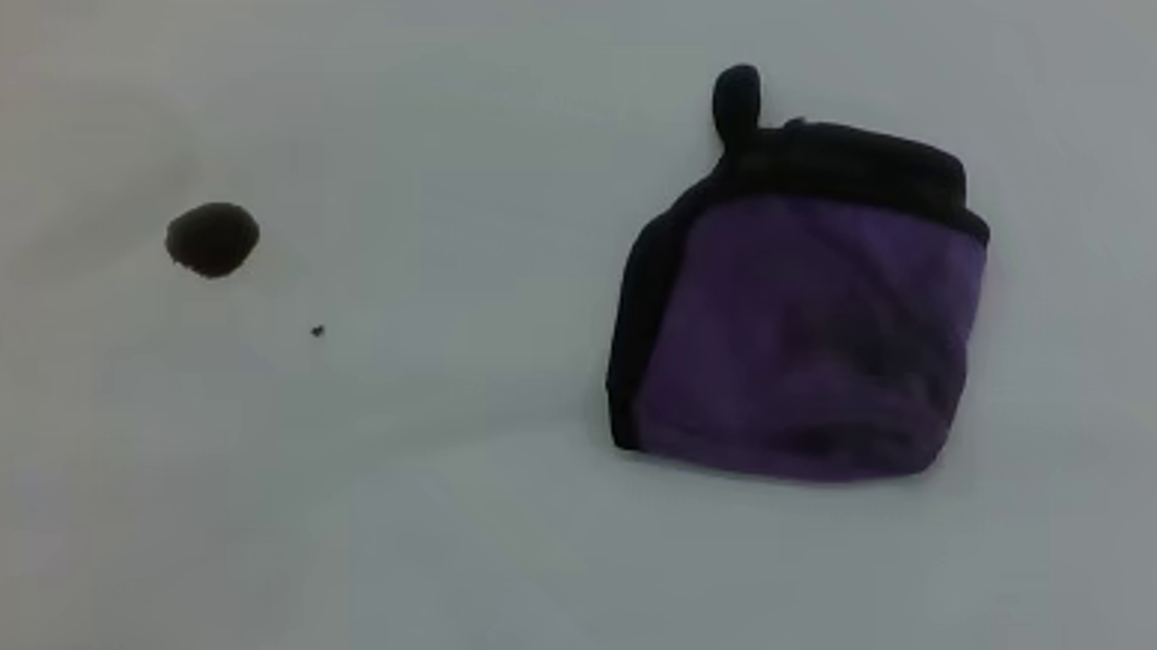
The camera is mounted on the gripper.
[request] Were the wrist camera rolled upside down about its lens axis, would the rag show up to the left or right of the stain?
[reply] left
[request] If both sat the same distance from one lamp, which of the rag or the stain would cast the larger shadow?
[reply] the rag
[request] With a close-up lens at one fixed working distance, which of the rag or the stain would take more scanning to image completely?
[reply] the rag
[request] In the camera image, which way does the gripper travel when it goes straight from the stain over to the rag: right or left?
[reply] right
